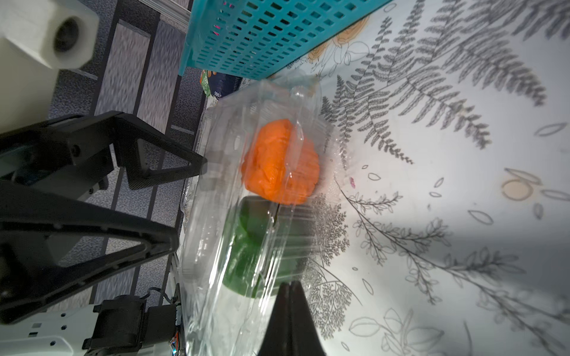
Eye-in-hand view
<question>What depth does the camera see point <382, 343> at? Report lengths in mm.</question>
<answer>103 millimeters</answer>
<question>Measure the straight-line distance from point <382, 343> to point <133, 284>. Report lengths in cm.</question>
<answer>78.7 centimeters</answer>
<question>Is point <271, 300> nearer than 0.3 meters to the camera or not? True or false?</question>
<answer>true</answer>
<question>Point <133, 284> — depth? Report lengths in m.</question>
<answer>0.630 meters</answer>
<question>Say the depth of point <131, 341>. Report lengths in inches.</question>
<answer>13.8 inches</answer>
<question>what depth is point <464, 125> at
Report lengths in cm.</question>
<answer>9.2 centimeters</answer>
